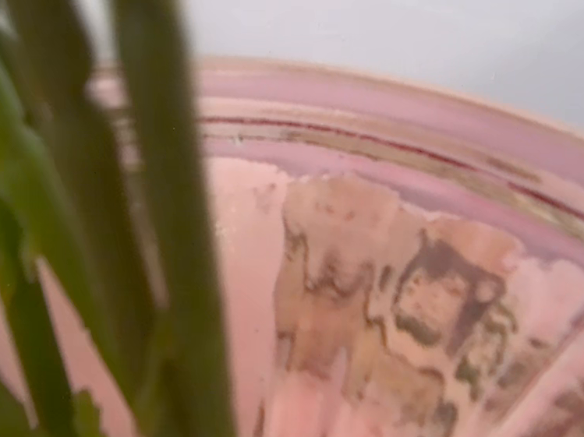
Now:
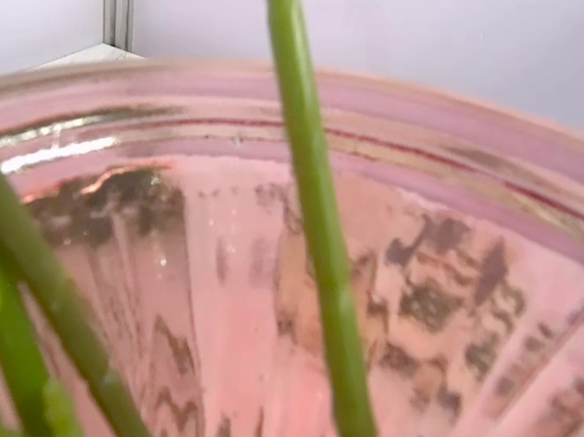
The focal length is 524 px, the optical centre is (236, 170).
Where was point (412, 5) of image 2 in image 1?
[430, 40]
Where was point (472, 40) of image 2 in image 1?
[487, 76]
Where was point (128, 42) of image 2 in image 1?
hidden
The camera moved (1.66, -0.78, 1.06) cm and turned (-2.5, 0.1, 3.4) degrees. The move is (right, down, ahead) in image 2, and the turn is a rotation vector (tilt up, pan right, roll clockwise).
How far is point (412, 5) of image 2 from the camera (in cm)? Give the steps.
In image 1: (430, 40)
Lens distortion: small, but non-square pixels can throw off triangulation
Estimated depth ≈ 63.6 cm
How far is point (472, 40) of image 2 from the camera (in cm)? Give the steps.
In image 1: (487, 76)
Lens distortion: small, but non-square pixels can throw off triangulation
Estimated depth ≈ 61.9 cm
